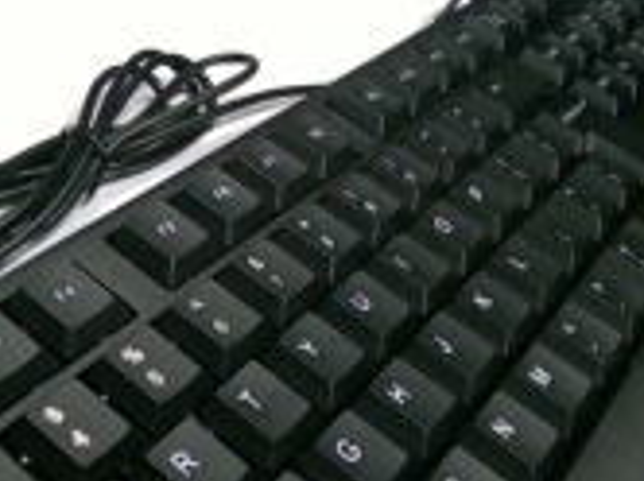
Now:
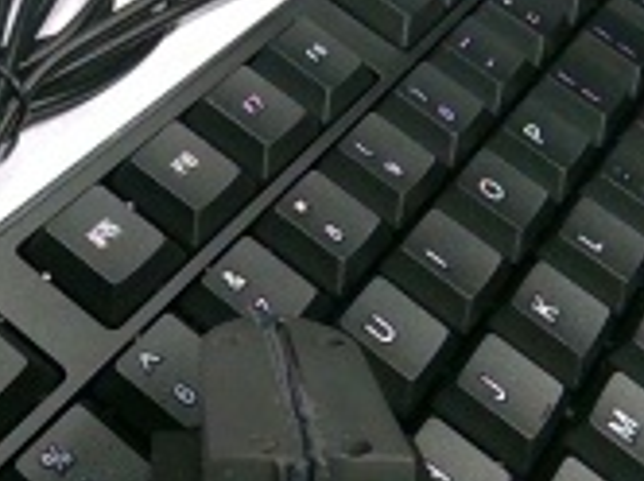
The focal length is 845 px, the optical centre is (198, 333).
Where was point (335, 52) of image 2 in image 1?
[330, 134]
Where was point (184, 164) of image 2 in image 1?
[221, 193]
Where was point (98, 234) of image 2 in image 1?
[163, 228]
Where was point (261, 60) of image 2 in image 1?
[277, 136]
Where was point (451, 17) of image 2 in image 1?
[416, 121]
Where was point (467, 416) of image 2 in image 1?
[423, 361]
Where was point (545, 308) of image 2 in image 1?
[482, 300]
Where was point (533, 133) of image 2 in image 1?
[476, 194]
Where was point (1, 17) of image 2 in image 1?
[89, 109]
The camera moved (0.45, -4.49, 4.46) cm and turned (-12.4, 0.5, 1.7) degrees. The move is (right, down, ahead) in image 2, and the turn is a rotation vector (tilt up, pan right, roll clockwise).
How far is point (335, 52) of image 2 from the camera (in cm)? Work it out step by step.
In image 1: (330, 134)
Lens distortion: small
With the camera's turn undone = (330, 134) rotated by (12.4, -0.5, -1.7) degrees = (323, -77)
Shift in y = -77 - 52 = -129 px
Pixels from centre = -77 - 333 = -410 px
Depth = (focal length × move down - pixels from centre × move ahead) / shift = (845 × (-4.49) - (-410) × 4.46) / (-129) = (-3794.05 - (-1828.6)) / (-129) = -1965.45 / (-129) = 15.2 cm
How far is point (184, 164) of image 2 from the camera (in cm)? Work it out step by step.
In image 1: (221, 193)
Lens distortion: small
With the camera's turn undone = (221, 193) rotated by (12.4, -0.5, -1.7) degrees = (208, -6)
Shift in y = -6 - 164 = -170 px
Pixels from centre = -6 - 333 = -339 px
Depth = (focal length × move down - pixels from centre × move ahead) / shift = (845 × (-4.49) - (-339) × 4.46) / (-170) = (-3794.05 - (-1511.94)) / (-170) = -2282.11 / (-170) = 13.4 cm
